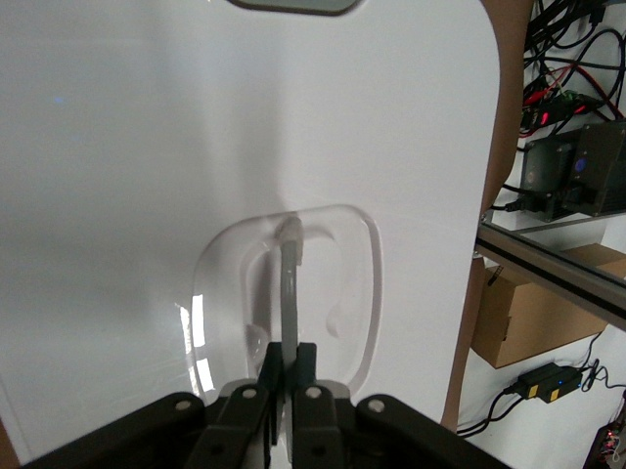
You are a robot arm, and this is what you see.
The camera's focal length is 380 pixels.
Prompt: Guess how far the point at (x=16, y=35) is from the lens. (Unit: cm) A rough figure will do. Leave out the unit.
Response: 12

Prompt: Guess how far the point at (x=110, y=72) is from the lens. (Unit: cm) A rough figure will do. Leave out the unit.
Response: 13

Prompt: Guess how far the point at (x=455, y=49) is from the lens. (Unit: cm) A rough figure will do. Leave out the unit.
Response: 18

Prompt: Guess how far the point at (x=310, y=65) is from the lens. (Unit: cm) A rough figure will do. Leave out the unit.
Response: 16

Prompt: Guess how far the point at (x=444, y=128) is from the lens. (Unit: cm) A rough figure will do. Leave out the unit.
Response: 19

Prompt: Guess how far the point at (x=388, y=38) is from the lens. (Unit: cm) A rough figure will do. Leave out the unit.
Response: 16

